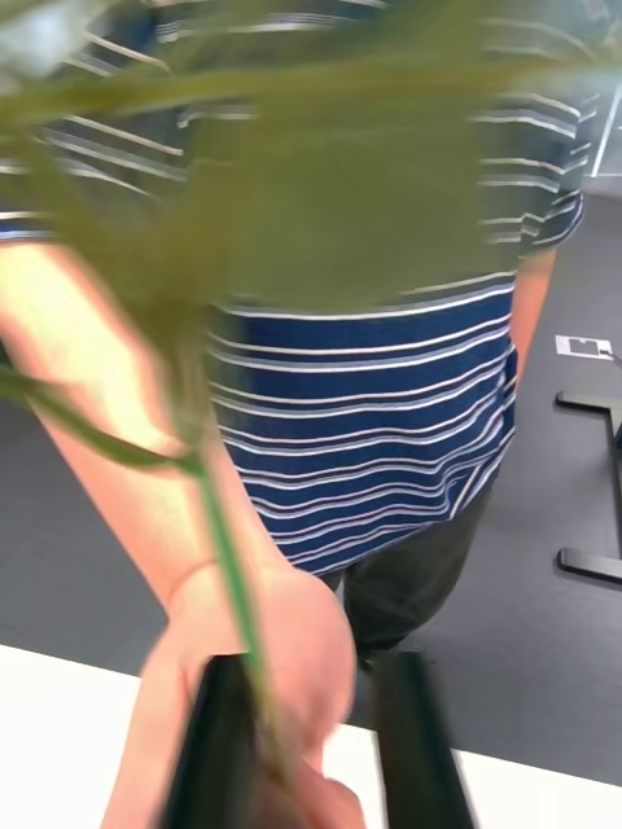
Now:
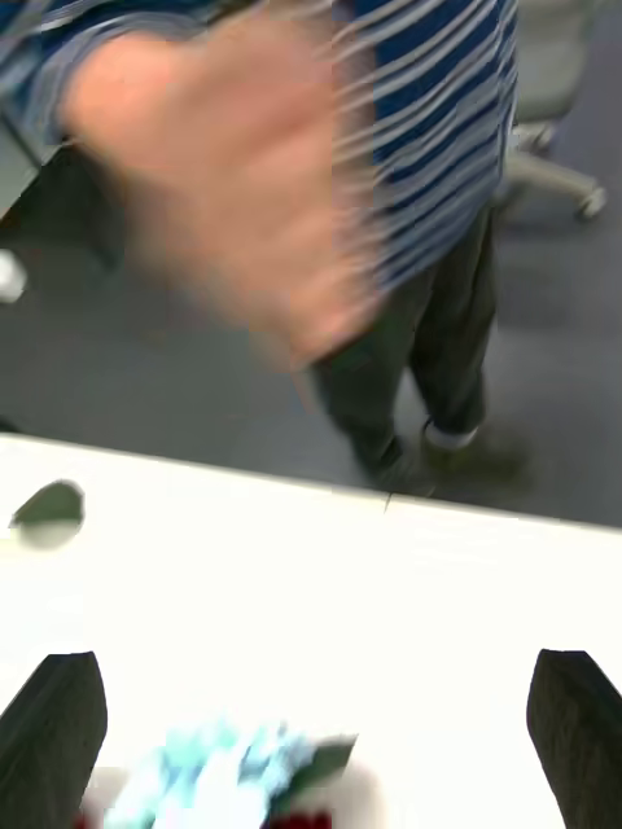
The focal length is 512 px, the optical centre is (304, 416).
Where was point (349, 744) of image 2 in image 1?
out of view
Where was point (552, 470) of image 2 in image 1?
[476, 676]
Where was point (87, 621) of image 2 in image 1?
out of view
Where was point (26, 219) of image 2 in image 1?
out of view
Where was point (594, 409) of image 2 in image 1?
[511, 610]
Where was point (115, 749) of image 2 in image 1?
out of view
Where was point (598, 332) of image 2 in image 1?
[509, 531]
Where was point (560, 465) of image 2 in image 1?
[483, 671]
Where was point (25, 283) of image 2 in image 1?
out of view
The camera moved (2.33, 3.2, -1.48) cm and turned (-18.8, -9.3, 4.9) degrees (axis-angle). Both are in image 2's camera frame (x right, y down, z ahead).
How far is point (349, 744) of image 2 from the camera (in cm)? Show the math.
Same point in image 1: out of view, so can't triangulate
Depth ≈ 40.1 cm
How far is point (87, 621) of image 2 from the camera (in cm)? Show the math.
Same point in image 1: out of view, so can't triangulate
Depth ≈ 55.3 cm
